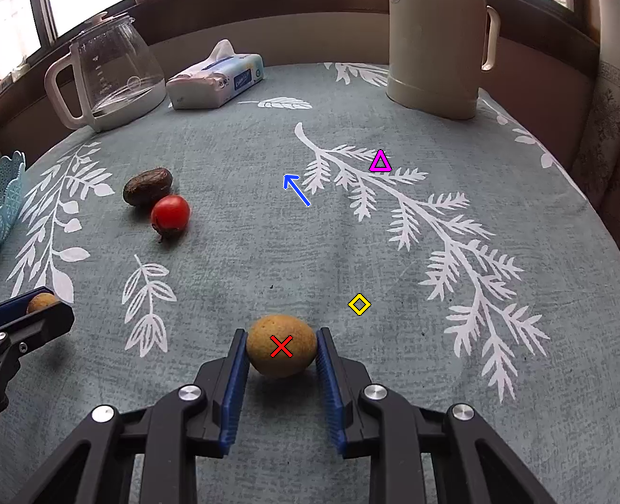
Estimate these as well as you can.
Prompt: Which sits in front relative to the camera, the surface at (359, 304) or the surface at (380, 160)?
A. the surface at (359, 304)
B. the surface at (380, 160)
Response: A

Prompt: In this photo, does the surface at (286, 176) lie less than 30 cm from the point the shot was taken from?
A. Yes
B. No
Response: A

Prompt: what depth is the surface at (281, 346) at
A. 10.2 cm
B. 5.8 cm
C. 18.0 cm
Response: A

